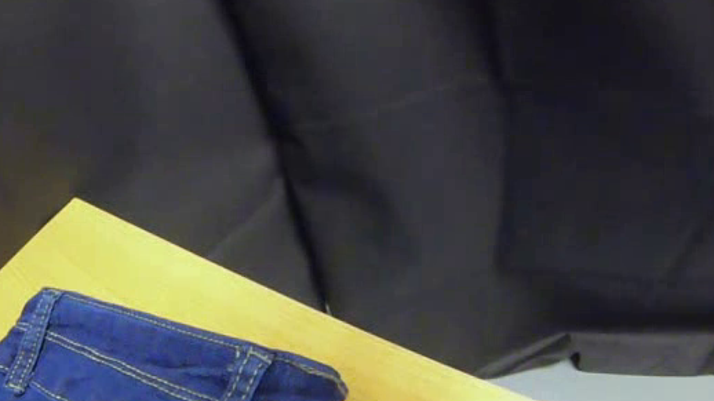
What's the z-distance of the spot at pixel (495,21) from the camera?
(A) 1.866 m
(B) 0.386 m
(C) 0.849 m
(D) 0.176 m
B
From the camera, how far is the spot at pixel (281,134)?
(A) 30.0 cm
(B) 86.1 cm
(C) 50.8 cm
C
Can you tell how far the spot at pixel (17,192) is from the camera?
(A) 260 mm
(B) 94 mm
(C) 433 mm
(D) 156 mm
A
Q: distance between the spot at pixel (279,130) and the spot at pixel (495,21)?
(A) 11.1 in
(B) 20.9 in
A
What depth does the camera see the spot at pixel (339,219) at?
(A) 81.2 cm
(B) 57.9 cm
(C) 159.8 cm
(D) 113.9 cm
B
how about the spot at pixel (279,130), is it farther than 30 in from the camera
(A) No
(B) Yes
A
